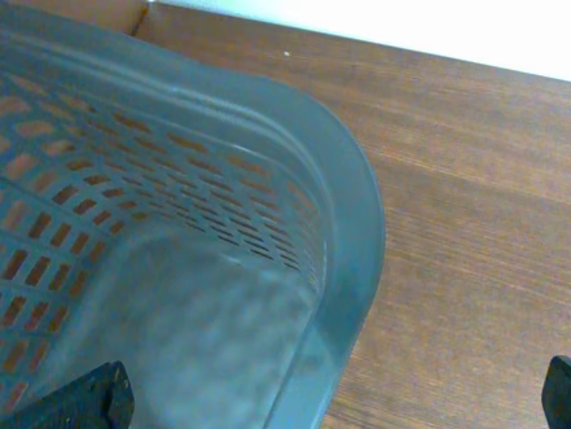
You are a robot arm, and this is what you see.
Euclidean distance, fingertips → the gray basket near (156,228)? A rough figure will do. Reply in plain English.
Close to 38 cm.
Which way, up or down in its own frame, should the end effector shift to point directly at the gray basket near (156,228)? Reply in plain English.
The gripper should go down.
